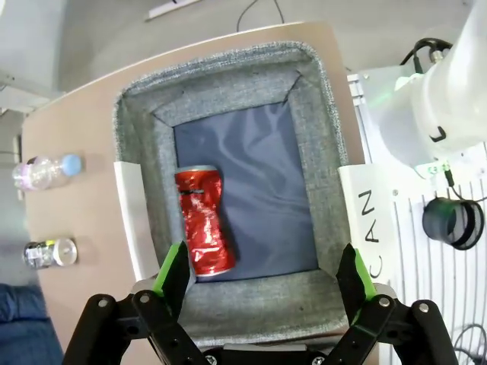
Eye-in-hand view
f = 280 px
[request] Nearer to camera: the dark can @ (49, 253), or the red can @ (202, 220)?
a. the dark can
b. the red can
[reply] b
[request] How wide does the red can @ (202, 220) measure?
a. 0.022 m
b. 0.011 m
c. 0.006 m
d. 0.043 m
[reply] d
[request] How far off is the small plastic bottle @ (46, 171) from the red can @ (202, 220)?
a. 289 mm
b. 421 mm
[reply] a
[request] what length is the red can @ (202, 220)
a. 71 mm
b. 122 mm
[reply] b
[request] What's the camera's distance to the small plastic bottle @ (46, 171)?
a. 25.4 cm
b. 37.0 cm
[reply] b
